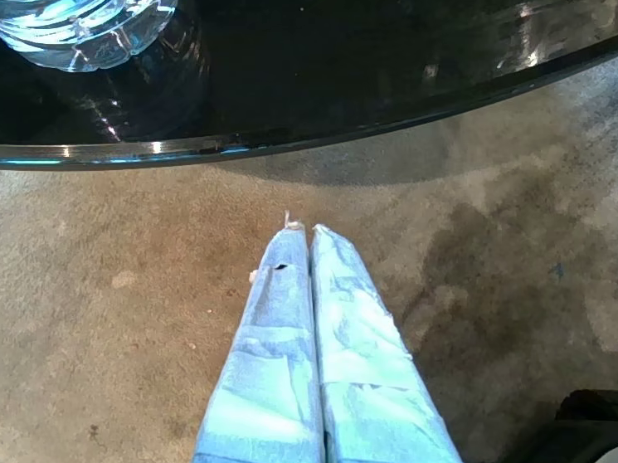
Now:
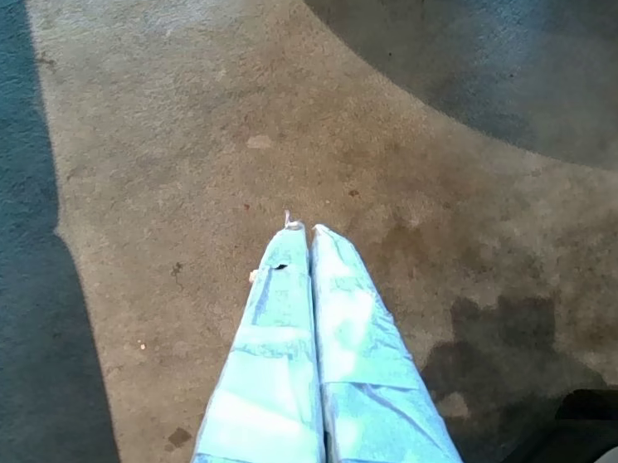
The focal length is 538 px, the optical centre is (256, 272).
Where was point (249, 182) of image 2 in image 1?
[129, 321]
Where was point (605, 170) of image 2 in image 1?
[455, 176]
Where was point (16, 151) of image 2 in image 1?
out of view
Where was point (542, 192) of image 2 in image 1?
[405, 219]
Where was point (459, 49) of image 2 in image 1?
hidden
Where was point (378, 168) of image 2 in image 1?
[245, 258]
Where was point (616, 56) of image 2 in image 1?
hidden
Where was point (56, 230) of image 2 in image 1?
out of view
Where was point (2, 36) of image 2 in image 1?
out of view
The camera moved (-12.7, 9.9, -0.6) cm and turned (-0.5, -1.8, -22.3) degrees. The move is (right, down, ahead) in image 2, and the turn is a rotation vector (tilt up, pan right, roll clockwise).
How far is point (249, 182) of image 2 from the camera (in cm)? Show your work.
In image 1: (129, 321)
Lens distortion: small
Without the rotation = (129, 321) rotated by (0.5, 1.8, 22.3) degrees = (138, 268)
Disparity in x = 138 - 249 = -111 px
Pixels from centre = 138 - 256 = -118 px
Depth = (focal length · move right - pixels from centre · move ahead) / disparity = (538 · (-12.7) - (-118) · (-0.6)) / (-111) = (-6832.6 - 70.8) / (-111) = -6903.4 / (-111) = 62.2 cm
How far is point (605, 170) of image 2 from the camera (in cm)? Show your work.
In image 1: (455, 176)
Lens distortion: small
Without the rotation = (455, 176) rotated by (0.5, 1.8, 22.3) degrees = (497, 257)
Disparity in x = 497 - 605 = -108 px
Pixels from centre = 497 - 256 = 241 px
Depth = (focal length · move right - pixels from centre · move ahead) / disparity = (538 · (-12.7) - 241 · (-0.6)) / (-108) = (-6832.6 - (-144.6)) / (-108) = -6688 / (-108) = 61.9 cm
